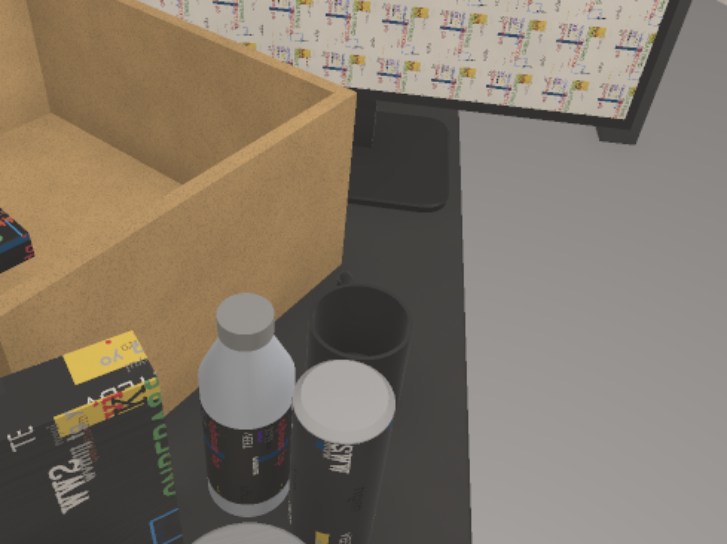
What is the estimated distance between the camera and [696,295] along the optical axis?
1.971 metres

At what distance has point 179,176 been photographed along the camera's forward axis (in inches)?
27.65

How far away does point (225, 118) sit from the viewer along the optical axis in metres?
0.616

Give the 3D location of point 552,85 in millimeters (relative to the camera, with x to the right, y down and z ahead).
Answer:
(179, -177, 695)

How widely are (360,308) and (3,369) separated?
246mm

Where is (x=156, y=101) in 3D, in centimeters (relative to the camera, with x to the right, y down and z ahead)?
(-19.0, -15.7, 66.0)

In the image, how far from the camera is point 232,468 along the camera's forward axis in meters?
0.428

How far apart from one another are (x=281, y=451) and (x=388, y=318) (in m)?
0.137

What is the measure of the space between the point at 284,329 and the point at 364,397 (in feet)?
0.723

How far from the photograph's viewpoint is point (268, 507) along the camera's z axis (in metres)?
0.464

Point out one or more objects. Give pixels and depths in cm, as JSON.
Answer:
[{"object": "bottle", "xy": [247, 409], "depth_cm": 39.0}, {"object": "monitor", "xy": [414, 0], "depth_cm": 65.2}, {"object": "can", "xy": [338, 457], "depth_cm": 36.6}]

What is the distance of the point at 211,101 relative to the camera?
24.22 inches

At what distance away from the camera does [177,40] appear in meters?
0.599

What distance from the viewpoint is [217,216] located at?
457 mm
